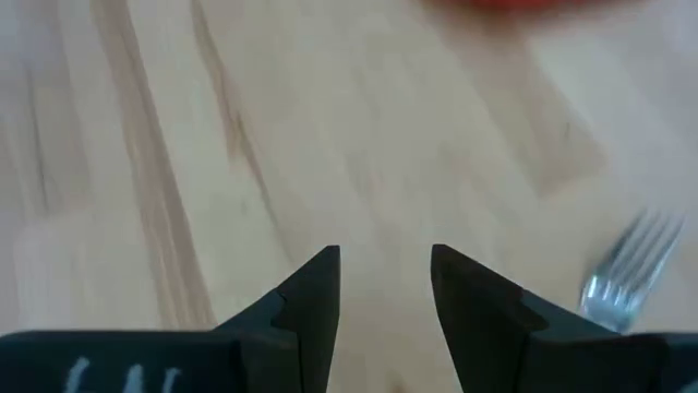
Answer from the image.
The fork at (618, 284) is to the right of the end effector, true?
yes
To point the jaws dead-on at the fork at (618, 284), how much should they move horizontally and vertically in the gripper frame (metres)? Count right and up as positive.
0.126, -0.047
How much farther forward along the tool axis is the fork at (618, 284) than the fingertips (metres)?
0.056
